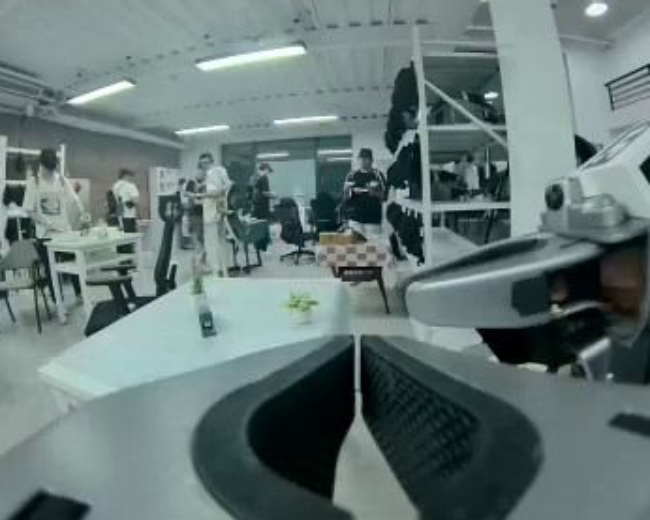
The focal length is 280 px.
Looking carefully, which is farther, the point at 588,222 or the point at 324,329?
the point at 324,329

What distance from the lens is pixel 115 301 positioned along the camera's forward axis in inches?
54.66

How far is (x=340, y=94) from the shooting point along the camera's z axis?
164.04 inches

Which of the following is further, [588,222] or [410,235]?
[410,235]

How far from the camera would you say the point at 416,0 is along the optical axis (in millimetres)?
1869

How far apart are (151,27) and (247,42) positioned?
1.085 metres

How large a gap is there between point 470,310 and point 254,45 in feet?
11.892

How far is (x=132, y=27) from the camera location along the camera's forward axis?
79.52 inches

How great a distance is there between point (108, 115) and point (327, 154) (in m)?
4.185

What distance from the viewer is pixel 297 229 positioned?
4.727m

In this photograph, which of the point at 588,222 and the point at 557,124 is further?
the point at 557,124

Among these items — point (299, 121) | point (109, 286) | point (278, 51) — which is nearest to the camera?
point (109, 286)

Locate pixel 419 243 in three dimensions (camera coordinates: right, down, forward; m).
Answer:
(0.504, -0.079, 1.464)

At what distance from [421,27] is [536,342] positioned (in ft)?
11.266

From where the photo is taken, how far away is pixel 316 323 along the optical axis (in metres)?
0.803

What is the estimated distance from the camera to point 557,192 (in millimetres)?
145

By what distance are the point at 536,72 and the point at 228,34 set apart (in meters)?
3.063

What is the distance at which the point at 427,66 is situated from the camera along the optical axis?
1360mm

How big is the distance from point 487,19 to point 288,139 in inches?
137.29

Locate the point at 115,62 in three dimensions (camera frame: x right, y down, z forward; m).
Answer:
(-2.825, -2.365, 2.677)

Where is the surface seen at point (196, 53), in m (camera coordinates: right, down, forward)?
(-1.644, -2.405, 2.713)

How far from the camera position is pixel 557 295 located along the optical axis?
0.387ft

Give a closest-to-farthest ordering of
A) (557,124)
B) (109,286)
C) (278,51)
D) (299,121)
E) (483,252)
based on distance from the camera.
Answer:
(483,252), (557,124), (109,286), (278,51), (299,121)
